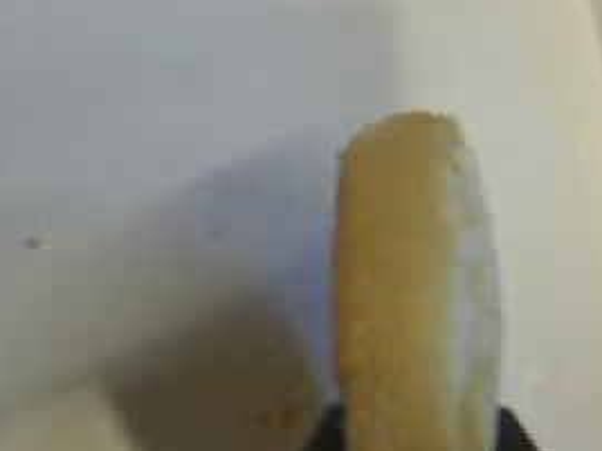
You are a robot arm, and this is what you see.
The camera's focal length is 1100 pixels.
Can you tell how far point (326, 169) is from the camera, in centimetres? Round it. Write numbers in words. eighteen centimetres
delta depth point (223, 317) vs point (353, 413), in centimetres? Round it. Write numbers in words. seven centimetres
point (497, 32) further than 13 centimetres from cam yes
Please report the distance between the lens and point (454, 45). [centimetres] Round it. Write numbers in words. nineteen centimetres
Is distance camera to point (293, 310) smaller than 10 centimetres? no
